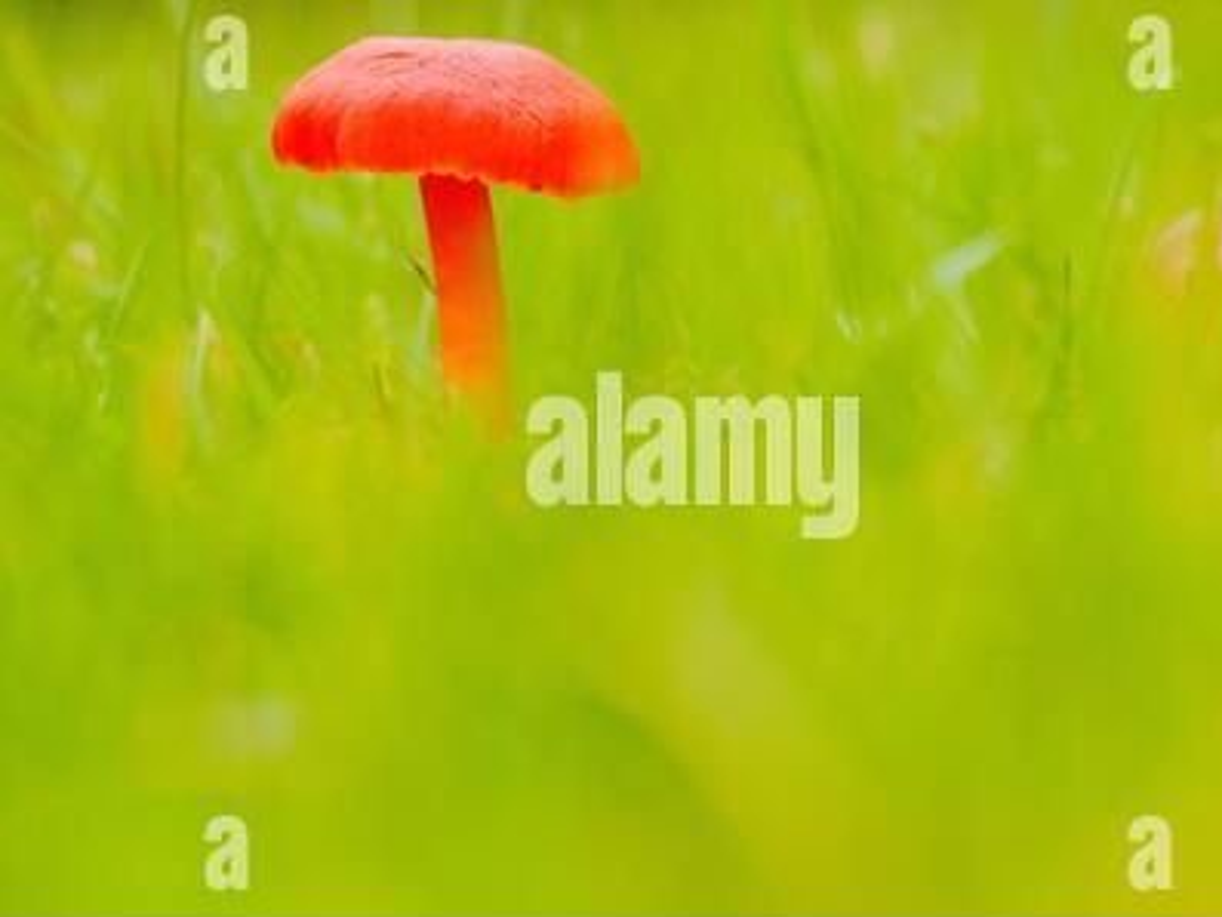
Seen from the camera, of the point at 420,613 and the mushroom near 460,161 the further one is the mushroom near 460,161.
The distance between the lens and the point at 1118,496 is 294 millimeters.
Between the point at 804,589 and the mushroom stem near 469,290, the one that lies farther from the camera is the mushroom stem near 469,290.
The camera sees the point at 53,327 at a depth of 371 millimeters.
